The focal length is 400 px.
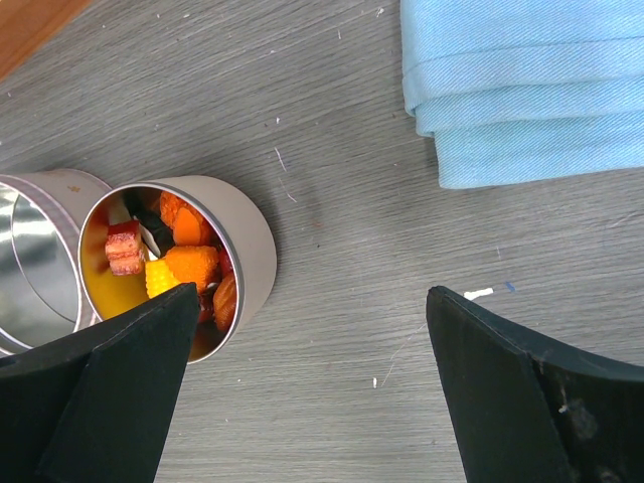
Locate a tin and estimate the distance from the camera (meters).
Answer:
(252,247), 0.233 meters

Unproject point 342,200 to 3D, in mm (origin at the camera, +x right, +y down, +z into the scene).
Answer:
(17, -29, 256)

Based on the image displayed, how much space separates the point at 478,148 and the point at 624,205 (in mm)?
91

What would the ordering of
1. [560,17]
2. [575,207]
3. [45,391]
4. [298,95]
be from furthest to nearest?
1. [298,95]
2. [575,207]
3. [560,17]
4. [45,391]

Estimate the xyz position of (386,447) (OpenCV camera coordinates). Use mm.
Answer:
(52, 150, 292)

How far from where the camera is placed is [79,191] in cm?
27.8

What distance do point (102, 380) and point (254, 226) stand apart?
0.164m

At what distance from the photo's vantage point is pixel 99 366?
0.084 m

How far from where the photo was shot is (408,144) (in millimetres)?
236

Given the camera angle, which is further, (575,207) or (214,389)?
(214,389)

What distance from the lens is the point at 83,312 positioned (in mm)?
263

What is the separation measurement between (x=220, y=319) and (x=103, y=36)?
0.713ft

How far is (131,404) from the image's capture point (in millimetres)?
97

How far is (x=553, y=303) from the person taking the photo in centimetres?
23.4

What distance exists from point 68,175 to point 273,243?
0.167 metres

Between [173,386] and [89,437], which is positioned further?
[173,386]

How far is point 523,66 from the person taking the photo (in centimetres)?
16.9

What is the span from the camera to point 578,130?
183 millimetres
